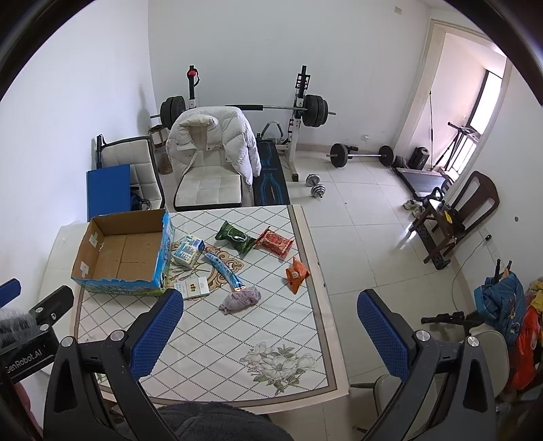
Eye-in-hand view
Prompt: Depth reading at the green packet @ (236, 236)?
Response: Maybe 66 centimetres.

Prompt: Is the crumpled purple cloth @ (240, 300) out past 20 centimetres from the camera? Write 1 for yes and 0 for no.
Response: 1

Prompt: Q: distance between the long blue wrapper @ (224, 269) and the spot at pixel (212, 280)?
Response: My estimate is 5 centimetres.

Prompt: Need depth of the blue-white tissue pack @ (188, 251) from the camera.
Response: Around 61 centimetres.

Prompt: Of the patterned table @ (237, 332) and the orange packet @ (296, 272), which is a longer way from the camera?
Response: It's the orange packet.

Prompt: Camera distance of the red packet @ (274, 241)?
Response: About 68 centimetres from the camera.

